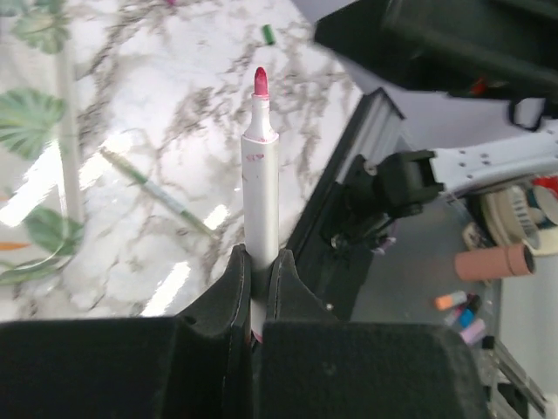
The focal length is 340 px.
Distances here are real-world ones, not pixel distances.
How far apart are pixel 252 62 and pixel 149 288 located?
14.18 inches

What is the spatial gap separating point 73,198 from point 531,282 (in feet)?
3.888

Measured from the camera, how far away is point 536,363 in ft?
2.898

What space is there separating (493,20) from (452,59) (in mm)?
18

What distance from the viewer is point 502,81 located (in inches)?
5.20

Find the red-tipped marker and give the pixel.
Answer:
(260,175)

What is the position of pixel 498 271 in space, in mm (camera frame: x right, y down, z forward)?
(445, 117, 694)

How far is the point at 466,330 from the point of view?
0.697 m

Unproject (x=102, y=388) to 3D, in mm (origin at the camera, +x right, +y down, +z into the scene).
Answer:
(-16, 16, 31)

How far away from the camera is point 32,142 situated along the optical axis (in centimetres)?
30.3

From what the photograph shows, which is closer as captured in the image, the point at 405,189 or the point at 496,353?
the point at 405,189

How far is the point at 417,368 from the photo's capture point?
0.031 meters

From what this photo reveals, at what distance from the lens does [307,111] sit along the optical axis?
566mm

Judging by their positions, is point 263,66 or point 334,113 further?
point 334,113

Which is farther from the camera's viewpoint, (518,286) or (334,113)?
(518,286)

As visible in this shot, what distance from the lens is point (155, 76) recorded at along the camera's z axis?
0.405 meters

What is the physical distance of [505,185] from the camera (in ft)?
2.365

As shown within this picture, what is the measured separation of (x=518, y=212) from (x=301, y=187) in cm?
65.6
